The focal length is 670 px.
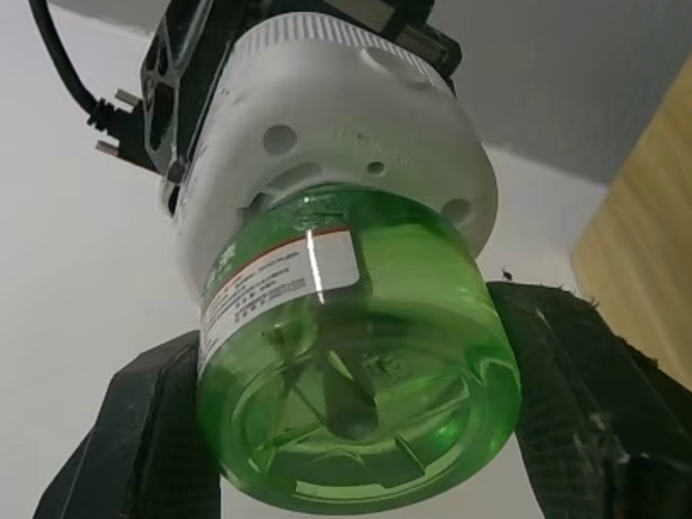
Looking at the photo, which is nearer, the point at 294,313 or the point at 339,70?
the point at 294,313

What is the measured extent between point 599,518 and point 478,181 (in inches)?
2.40

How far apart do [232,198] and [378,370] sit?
0.04m

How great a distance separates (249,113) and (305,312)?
3.8 cm

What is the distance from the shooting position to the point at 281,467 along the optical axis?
87 millimetres

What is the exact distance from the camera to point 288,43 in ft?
0.36

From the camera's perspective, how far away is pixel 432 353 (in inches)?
3.18

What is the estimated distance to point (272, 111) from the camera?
100mm

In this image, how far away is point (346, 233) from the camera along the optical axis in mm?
90

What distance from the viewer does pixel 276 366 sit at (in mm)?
79

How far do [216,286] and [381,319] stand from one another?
1.11 inches

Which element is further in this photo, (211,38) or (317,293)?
(211,38)

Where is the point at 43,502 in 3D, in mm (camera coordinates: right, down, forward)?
(-30, 24, 63)

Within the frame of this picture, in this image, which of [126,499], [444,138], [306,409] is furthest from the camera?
[444,138]

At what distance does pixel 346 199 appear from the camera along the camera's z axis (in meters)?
0.10

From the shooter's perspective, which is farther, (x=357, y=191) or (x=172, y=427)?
(x=357, y=191)

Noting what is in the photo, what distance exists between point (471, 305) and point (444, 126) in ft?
0.12

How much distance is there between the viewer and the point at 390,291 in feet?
0.26

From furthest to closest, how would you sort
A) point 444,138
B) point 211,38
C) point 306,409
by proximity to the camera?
point 211,38 → point 444,138 → point 306,409

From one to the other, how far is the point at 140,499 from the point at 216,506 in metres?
0.03

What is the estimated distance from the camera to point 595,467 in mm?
65

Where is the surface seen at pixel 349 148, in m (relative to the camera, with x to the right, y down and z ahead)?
(0.001, -0.017, 0.104)

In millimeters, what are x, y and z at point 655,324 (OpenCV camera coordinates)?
(188, 40, 415)
